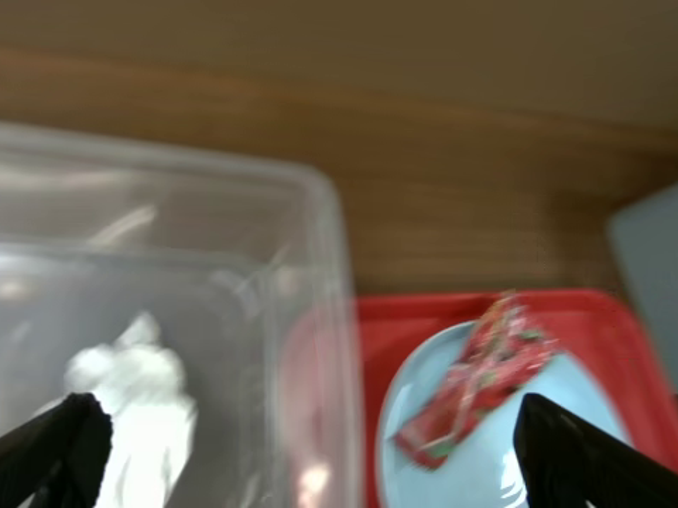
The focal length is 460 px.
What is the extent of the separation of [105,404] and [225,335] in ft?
0.245

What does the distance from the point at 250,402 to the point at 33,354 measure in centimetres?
12.1

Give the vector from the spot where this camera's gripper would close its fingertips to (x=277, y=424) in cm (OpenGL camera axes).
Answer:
(-2.8, -6.2, -16.1)

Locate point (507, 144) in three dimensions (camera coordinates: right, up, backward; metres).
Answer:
(0.159, 0.104, -0.443)

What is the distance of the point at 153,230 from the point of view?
0.818ft

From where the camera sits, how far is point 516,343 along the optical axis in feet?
1.044

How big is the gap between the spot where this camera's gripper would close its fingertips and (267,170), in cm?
13.9

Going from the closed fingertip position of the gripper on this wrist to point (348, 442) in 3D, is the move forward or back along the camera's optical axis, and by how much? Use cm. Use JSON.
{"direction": "forward", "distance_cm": 7.8}

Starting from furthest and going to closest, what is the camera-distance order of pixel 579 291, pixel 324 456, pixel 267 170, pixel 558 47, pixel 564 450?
pixel 558 47, pixel 579 291, pixel 267 170, pixel 324 456, pixel 564 450

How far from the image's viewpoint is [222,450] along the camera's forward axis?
24.9cm

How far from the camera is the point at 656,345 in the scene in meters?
0.390

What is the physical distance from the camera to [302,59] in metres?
0.368

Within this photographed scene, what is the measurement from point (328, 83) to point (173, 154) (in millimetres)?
230

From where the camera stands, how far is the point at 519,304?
0.336 metres

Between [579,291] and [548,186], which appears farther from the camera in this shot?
[548,186]

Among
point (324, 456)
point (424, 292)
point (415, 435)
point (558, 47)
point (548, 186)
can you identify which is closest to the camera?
point (324, 456)

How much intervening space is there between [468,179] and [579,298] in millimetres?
131

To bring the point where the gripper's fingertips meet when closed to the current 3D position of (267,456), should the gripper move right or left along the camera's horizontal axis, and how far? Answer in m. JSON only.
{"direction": "left", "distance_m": 0.033}

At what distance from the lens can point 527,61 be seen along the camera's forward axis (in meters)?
0.412

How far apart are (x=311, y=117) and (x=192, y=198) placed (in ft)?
0.603

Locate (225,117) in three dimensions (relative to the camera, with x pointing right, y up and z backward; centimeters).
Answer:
(-8.8, 10.5, -34.9)

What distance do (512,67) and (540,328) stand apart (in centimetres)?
23.0

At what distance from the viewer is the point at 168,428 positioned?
0.215 m

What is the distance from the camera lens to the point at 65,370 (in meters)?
0.238

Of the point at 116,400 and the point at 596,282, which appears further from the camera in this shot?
the point at 596,282

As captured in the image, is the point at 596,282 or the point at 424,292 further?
the point at 596,282

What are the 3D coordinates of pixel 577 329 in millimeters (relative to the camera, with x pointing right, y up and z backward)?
(187, -60, -370)
